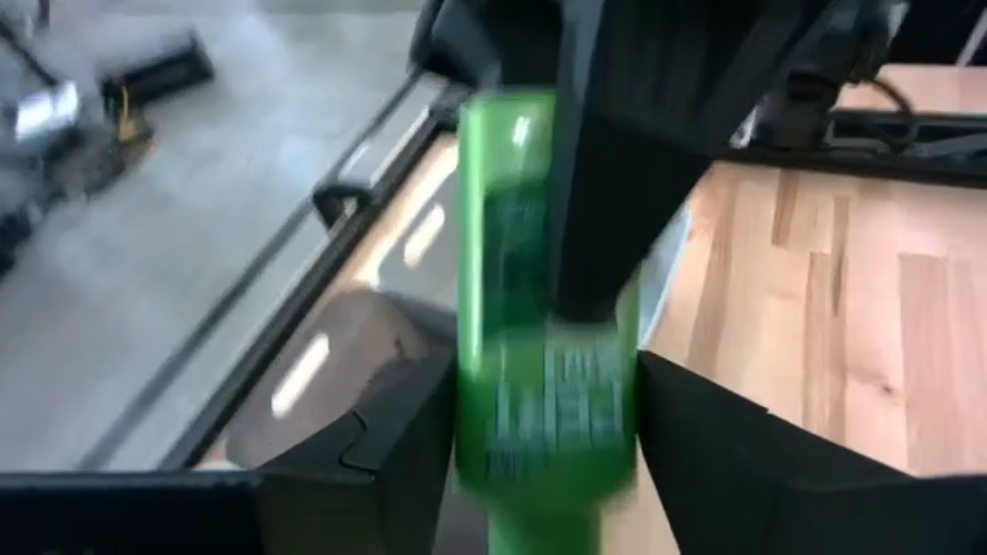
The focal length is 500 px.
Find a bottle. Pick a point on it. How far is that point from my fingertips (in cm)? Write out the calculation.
Where the fingertips would meet: pixel (544, 368), depth ≈ 11.0 cm
Bottle: pixel (546, 455), depth ≈ 9.1 cm
Ahead = object depth - fingertip depth = 9.1 - 11.0 = -1.9 cm
Right of the fingertips ≈ -0.1 cm
Down from the fingertips ≈ 1.3 cm
Distance = √(ahead² + right² + down²) = √((-1.9)² + (-0.1)² + 1.3²) = 2.3 cm
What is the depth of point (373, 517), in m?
0.06
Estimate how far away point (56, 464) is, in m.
1.43
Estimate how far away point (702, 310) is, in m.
0.39
